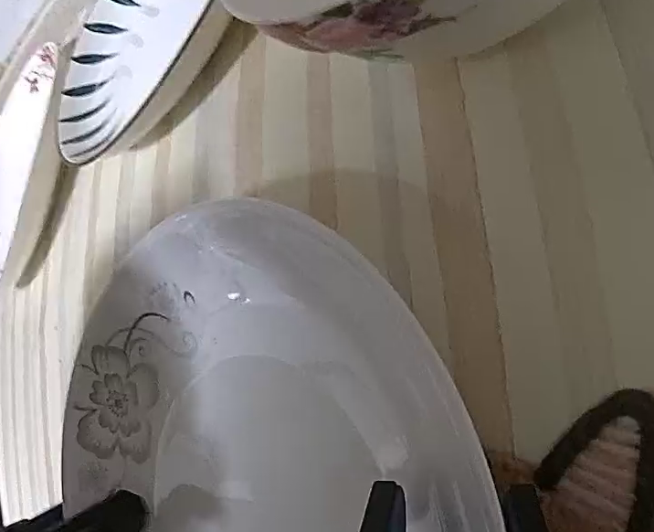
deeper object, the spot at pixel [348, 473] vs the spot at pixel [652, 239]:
The spot at pixel [348, 473].
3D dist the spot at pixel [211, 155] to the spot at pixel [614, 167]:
157 mm.
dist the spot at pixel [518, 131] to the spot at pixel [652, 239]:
44 mm.
